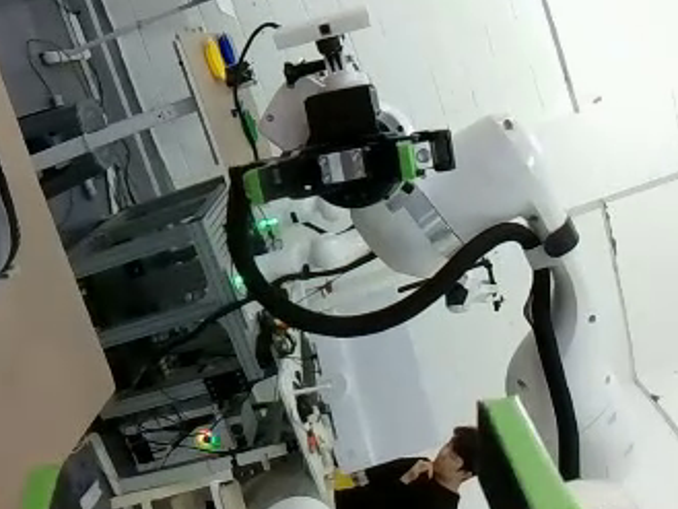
The actual distance between the point at x=137, y=334 and the point at x=394, y=85 is close to 2.12 meters.
The point at x=394, y=85 has a depth from the camera of 4.02 meters.
The picture puts the point at x=143, y=225 at a depth of 2.74 meters.
For the point at x=477, y=38 versus the point at x=137, y=334, the deeper object is the point at x=477, y=38.
The 3D distance between the point at x=501, y=229 and the point at x=477, y=38 comes to 3.52 meters.
